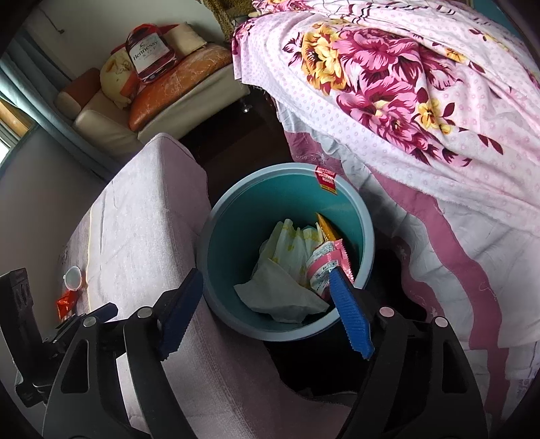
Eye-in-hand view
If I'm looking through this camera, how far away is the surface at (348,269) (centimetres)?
The surface at (348,269) sits about 24.3 centimetres away.
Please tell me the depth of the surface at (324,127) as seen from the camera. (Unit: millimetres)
Around 293 millimetres.
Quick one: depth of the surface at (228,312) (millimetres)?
234 millimetres or so.
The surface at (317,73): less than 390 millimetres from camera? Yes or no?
yes
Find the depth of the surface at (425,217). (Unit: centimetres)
21.4 centimetres.
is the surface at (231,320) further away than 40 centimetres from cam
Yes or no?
no
